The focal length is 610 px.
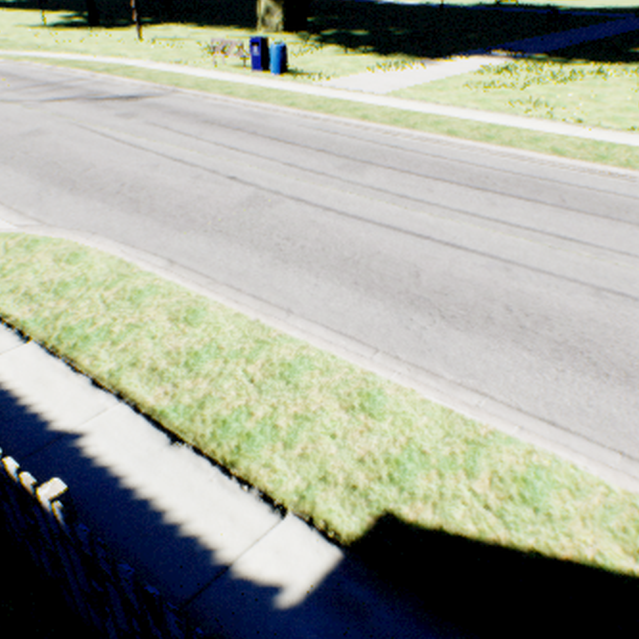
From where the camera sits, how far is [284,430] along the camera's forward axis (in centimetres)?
567

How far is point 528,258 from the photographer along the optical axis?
29.8ft

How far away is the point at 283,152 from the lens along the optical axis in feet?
46.3

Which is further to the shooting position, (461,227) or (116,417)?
(461,227)

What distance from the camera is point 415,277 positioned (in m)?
8.58

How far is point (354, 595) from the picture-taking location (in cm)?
419

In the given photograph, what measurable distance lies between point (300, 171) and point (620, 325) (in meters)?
7.48

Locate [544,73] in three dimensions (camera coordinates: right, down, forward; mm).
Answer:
(8517, -9300, 23199)

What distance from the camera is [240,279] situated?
8625 mm

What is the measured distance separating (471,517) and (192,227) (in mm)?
7128

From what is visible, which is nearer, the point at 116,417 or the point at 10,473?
the point at 10,473

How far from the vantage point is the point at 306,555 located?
449 centimetres

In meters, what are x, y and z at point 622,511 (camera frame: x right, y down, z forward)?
(2.39, 1.51, 4.78)

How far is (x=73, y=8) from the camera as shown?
53438mm

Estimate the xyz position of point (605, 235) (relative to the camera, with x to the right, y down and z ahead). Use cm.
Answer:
(460, -135, 979)

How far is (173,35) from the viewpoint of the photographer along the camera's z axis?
35.1 m

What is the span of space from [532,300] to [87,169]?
961 cm

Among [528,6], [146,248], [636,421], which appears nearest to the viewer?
[636,421]

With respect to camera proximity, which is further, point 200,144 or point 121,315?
point 200,144

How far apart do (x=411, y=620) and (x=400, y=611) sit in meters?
0.10

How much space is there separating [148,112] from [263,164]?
6442 millimetres

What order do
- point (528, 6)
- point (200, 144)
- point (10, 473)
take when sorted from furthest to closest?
point (528, 6) > point (200, 144) > point (10, 473)

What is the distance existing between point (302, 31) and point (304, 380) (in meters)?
35.0
